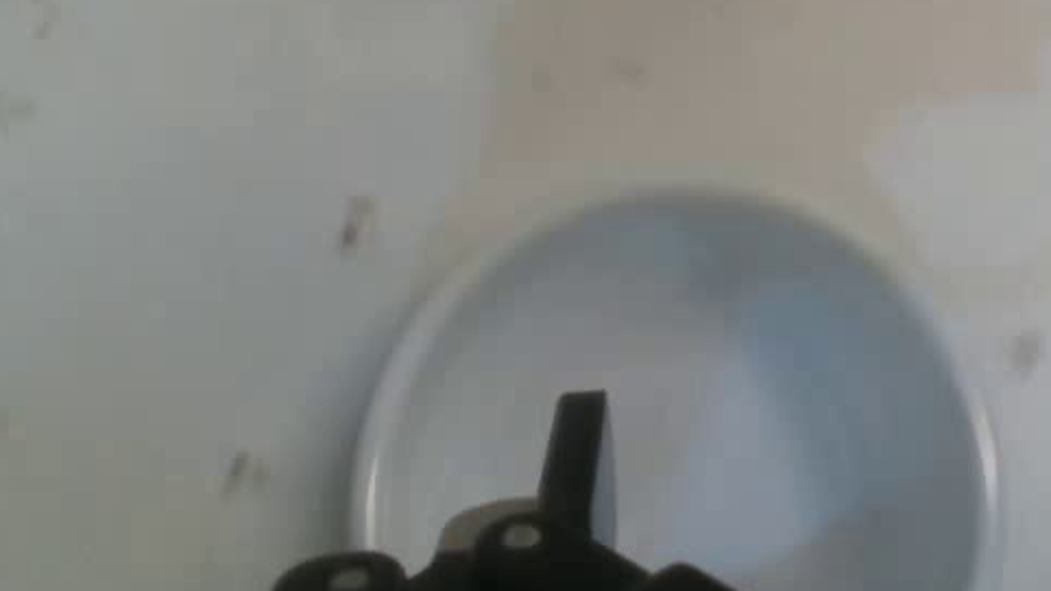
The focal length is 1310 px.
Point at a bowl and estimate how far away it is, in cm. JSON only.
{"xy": [718, 347], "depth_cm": 36.9}
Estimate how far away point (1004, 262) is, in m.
0.38
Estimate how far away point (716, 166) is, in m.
0.38
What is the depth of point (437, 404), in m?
0.36
